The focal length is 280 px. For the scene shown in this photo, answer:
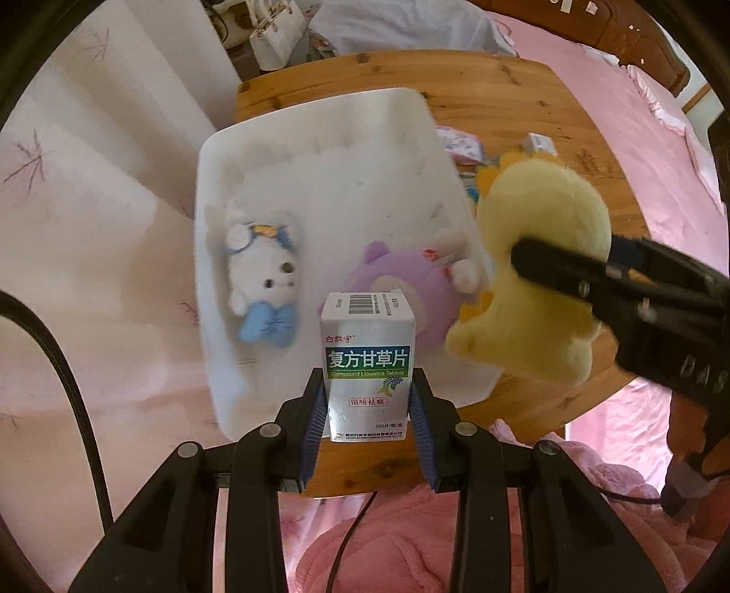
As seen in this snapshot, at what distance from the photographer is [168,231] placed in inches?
10.35

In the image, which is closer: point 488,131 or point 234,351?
point 234,351

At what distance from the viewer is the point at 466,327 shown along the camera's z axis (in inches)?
5.31

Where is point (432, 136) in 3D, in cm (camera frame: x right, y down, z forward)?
(6.4, -16.4, 23.3)

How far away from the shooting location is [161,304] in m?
0.266

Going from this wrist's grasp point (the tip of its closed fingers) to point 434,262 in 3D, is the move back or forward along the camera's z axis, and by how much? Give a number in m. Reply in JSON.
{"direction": "forward", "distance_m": 0.103}

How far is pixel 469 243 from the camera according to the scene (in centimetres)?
21.9

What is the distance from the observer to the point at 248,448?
0.067 metres

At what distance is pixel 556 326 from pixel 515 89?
500mm

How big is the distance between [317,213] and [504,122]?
1.066 ft

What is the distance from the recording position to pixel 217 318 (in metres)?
0.226

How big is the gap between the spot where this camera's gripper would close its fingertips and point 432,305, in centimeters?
11.5

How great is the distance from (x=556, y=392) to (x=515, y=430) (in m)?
0.073

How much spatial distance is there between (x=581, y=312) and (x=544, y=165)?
0.067 metres

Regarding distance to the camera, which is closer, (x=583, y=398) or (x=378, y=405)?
(x=378, y=405)

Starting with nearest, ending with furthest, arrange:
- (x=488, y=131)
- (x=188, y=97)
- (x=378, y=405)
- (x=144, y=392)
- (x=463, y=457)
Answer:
(x=463, y=457), (x=378, y=405), (x=144, y=392), (x=188, y=97), (x=488, y=131)

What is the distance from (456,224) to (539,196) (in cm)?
14.3

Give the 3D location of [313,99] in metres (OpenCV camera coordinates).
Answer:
(-0.081, -0.314, 0.338)

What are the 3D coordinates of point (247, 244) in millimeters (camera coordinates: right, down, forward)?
(-111, -56, 239)

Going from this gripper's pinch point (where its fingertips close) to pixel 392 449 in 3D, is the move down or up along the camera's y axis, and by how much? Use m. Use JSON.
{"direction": "down", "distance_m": 0.122}

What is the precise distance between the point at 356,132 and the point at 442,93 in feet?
0.631

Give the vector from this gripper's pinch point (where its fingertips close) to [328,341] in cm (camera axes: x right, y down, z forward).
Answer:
(-1.4, -2.0, -2.4)

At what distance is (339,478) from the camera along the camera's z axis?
26.8 centimetres

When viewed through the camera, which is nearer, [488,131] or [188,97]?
[188,97]

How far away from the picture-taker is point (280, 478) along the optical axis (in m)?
0.064

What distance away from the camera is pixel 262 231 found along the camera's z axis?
0.824 ft

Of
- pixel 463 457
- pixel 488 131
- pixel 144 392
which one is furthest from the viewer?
pixel 488 131
